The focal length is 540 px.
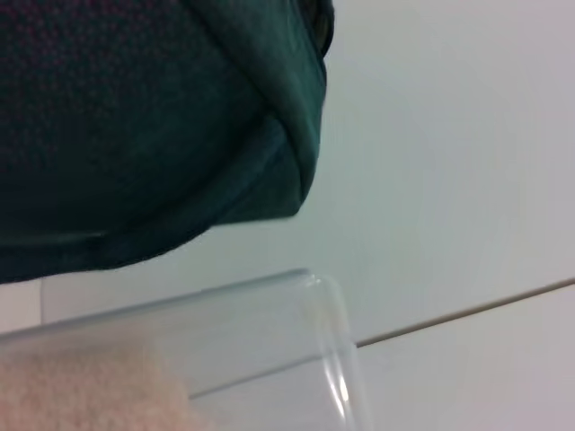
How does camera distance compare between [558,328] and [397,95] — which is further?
[397,95]

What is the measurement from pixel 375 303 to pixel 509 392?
92 millimetres

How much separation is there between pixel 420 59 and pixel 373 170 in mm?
98

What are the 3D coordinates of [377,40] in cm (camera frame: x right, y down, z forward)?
(6.6, -13.8, 42.9)

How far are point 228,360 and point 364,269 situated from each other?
0.346 ft

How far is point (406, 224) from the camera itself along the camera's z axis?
36.8 cm

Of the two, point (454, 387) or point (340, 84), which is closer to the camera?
point (454, 387)

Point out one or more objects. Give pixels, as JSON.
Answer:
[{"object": "bag", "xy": [136, 118]}]

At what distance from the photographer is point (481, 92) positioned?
0.39m

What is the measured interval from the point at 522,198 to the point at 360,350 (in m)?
0.14

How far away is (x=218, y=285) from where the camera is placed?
379 mm

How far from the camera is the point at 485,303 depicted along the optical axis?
1.115 feet

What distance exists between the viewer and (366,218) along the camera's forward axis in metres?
0.38

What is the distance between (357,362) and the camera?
0.34 m

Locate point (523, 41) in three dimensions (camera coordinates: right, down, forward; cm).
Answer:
(16.7, -12.8, 40.1)

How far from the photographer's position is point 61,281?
15.99 inches

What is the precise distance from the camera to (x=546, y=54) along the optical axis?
393mm
